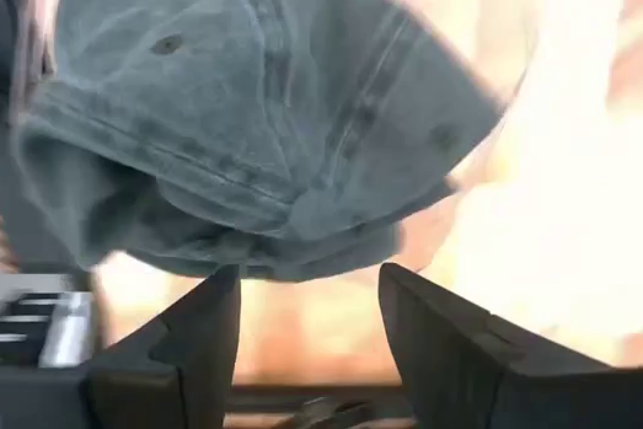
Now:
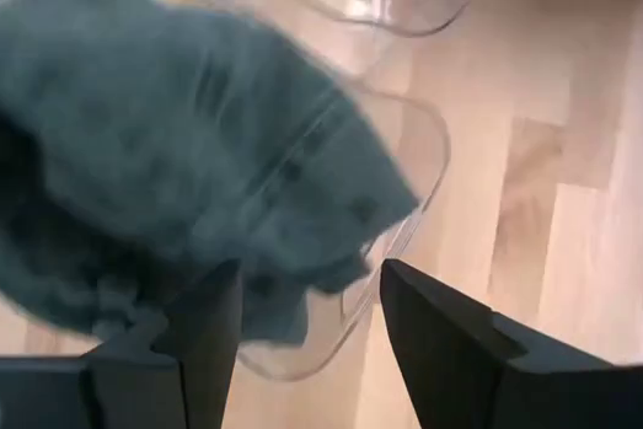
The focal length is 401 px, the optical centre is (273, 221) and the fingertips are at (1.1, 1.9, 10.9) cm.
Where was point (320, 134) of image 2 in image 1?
[388, 70]
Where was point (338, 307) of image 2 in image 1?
[432, 212]
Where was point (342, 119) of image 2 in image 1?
[409, 46]
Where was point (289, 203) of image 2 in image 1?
[369, 149]
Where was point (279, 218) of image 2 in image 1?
[363, 168]
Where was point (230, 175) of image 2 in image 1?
[310, 146]
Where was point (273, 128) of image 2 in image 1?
[338, 74]
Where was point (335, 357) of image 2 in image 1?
[433, 259]
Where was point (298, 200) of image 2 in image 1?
[377, 145]
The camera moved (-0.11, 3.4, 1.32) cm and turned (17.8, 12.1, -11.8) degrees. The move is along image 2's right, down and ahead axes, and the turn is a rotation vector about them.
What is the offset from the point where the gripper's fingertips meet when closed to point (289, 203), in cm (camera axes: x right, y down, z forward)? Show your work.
Same point in image 1: (369, 149)
Lens distortion: small
With the camera's turn undone = (369, 149) rotated by (-17.8, -12.1, 11.8) degrees = (282, 286)
Parallax in y = 286 - 203 = 83 px
Pixels from centre = 286 - 221 = 65 px
Depth = (focal length · move down - pixels from centre · move ahead) / parallax = (401 · 3.4 - 65 · 1.32) / 83 = (1363.4 - 85.8) / 83 = 1277.6 / 83 = 15.4 cm
Right of the camera = (x - centre x) · depth / focal length = (289 - 273) · 15.4 / 401 = 0.6 cm
Down from the camera = (y - centre y) · depth / focal length = (203 - 221) · 15.4 / 401 = -0.7 cm
From the fingertips = (right, down, depth) - fingertips = (0.6, -0.7, 15.4) - (1.1, 1.9, 10.9) = (-0.5, -2.6, 4.5) cm
Between the fingers? no
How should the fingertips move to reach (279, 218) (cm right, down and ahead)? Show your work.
Same point in image 1: (363, 168)
Lens distortion: small
With the camera's turn undone = (363, 168) rotated by (-17.8, -12.1, 11.8) degrees = (273, 304)
Parallax in y = 304 - 218 = 86 px
Pixels from centre = 304 - 221 = 83 px
Depth = (focal length · move down - pixels from centre · move ahead) / parallax = (401 · 3.4 - 83 · 1.32) / 86 = (1363.4 - 109.56) / 86 = 1253.84 / 86 = 14.6 cm
Right of the camera = (x - centre x) · depth / focal length = (279 - 273) · 14.6 / 401 = 0.2 cm
Down from the camera = (y - centre y) · depth / focal length = (218 - 221) · 14.6 / 401 = -0.1 cm
From the fingertips = (right, down, depth) - fingertips = (0.2, -0.1, 14.6) - (1.1, 1.9, 10.9) = (-0.9, -2.0, 3.7) cm
Between the fingers? no
